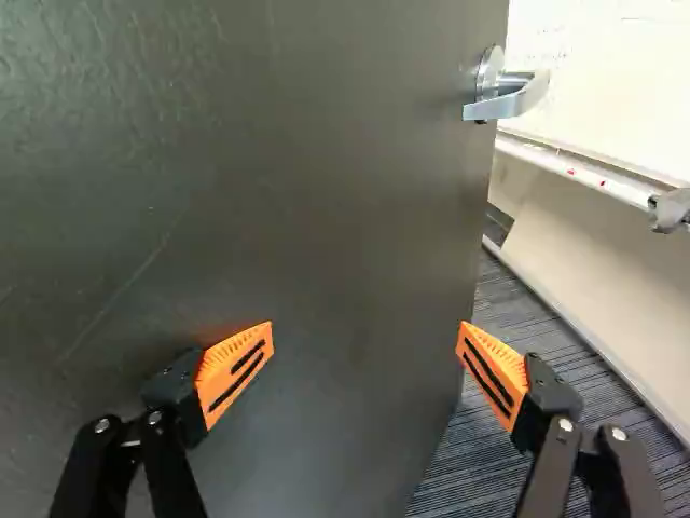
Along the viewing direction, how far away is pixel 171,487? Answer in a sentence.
It's about 8.0 cm away.
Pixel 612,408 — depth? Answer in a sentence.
I'd say 86.8 cm.
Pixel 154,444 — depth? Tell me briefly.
Roughly 9.3 cm from the viewpoint.
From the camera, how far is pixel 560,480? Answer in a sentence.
The camera is 8.1 cm from pixel 560,480.
